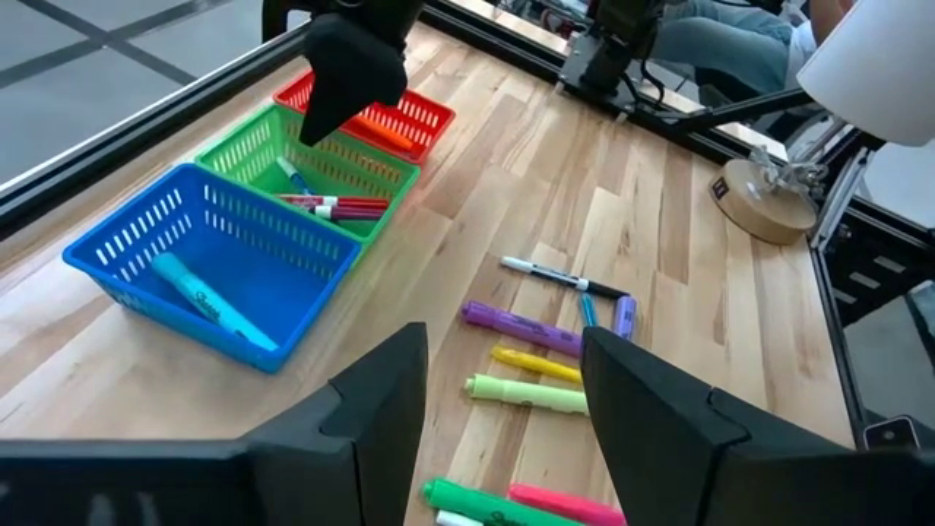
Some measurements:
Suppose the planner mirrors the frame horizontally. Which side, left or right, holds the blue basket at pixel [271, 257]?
right

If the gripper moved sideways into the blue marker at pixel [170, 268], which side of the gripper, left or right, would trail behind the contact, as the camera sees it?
right

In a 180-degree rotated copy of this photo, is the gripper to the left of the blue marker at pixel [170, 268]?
yes

